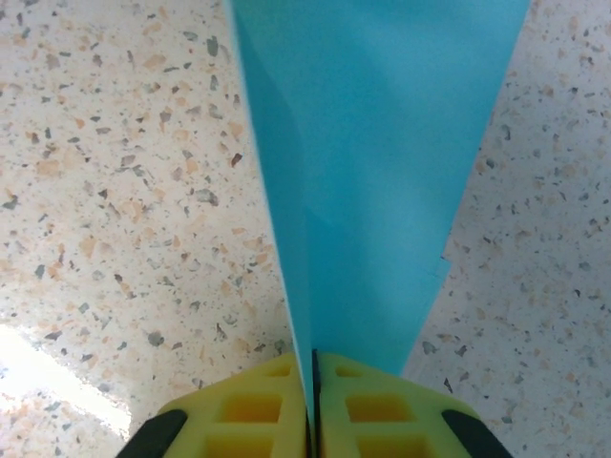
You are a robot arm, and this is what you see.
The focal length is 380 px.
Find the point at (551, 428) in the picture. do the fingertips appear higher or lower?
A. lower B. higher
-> B
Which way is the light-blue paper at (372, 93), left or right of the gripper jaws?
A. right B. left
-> A
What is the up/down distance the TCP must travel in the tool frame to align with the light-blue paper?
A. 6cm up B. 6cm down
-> A
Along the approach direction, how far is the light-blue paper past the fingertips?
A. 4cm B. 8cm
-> A
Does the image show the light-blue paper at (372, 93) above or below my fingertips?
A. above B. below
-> A
